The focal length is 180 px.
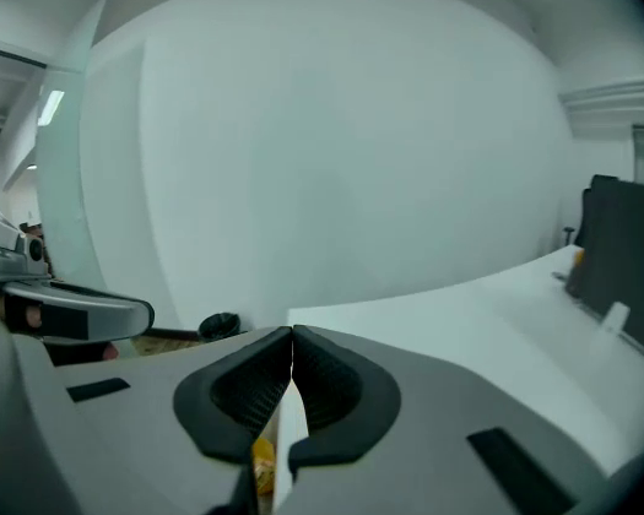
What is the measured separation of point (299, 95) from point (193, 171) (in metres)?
0.68

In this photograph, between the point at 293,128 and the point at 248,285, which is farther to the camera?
the point at 248,285

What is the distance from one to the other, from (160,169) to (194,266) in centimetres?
59.9

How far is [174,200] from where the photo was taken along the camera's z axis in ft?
2.59

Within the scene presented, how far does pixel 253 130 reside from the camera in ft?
2.38

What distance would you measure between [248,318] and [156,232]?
781 millimetres

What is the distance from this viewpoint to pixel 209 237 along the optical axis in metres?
0.89

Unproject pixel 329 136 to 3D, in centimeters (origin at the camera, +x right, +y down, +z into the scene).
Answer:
(4.9, -58.3, 78.7)

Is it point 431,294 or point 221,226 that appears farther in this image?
point 221,226

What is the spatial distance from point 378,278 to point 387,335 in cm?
85.9

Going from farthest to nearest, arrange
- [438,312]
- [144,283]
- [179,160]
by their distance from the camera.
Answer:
[144,283], [179,160], [438,312]

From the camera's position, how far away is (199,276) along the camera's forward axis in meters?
0.96

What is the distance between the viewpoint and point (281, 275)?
1.03 m

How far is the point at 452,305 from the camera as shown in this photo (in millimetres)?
331

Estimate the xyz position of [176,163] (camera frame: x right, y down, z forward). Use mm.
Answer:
(-772, -486, 720)

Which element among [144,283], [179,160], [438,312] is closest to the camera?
[438,312]

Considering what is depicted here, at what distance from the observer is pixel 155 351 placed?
3.093 feet

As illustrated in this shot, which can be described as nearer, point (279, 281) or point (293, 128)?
point (293, 128)

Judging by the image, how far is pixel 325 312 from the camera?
0.35 metres

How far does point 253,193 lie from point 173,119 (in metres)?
0.64

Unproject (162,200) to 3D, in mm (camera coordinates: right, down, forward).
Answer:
(-889, -300, 776)

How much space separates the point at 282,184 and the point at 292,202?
0.10m

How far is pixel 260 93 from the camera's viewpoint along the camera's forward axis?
0.66 metres
